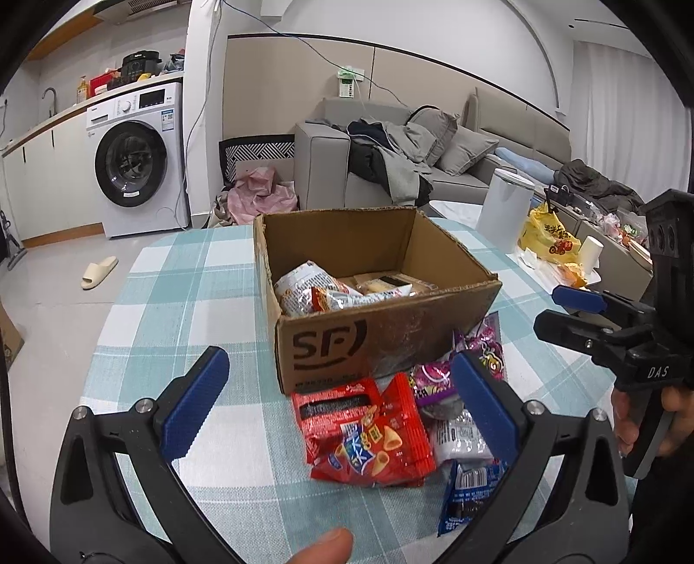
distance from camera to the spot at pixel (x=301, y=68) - 1452 mm
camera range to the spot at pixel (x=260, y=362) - 248 mm
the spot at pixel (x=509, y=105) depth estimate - 1815 mm
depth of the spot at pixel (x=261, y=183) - 1732 mm
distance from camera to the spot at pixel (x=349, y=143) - 1121 mm
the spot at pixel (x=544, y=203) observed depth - 759 mm
